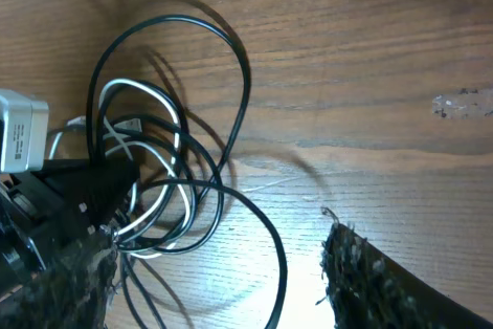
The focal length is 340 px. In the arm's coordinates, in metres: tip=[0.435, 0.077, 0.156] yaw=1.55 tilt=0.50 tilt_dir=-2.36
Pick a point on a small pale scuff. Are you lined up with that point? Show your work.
Small pale scuff: at (476, 104)
Where the gripper would land: (295, 169)
Error right in the image ≈ 0.105 m
Error up in the image ≈ 0.047 m
Image right, in the arm's axes = (cos(yaw), sin(yaw)) = (cos(1.55), sin(1.55)) = (0.021, 1.000)
Image up, in the arm's axes = (-sin(yaw), cos(yaw)) = (-1.000, 0.021)
Move = error right · image right + error up · image up = 0.105 · (0.021, 1.000) + 0.047 · (-1.000, 0.021) = (-0.045, 0.106) m
Goal = tip + move = (0.435, 0.077) + (-0.045, 0.106) = (0.390, 0.183) m
Length of the move = √((-0.045)² + 0.106²) = 0.115 m
Lined up (within 0.02 m)? 0.115 ≥ 0.02, so no
